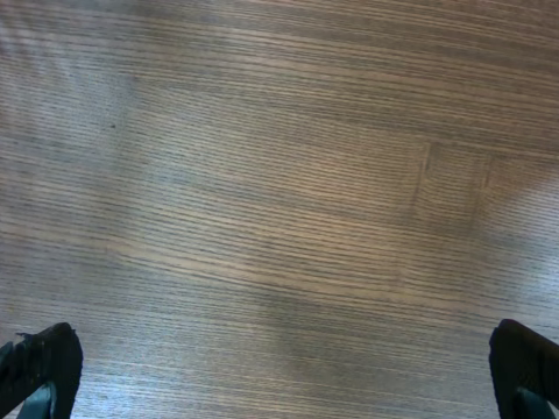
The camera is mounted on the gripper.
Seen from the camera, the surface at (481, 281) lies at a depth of 8.5 in.
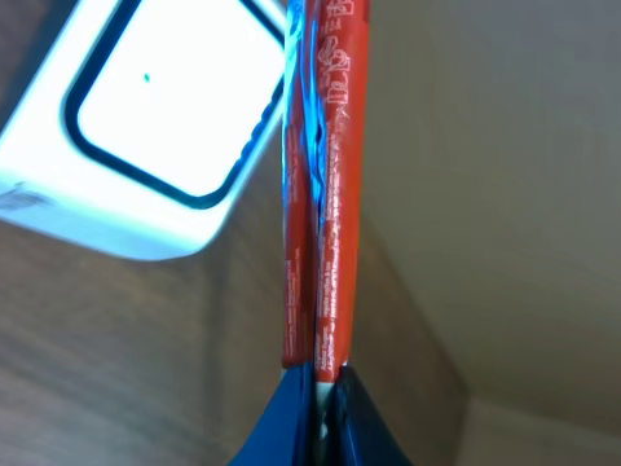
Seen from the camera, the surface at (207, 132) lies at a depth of 7.0 in.
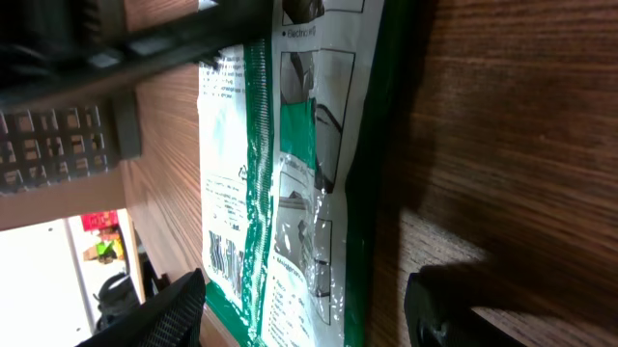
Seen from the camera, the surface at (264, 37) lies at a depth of 4.5 in.
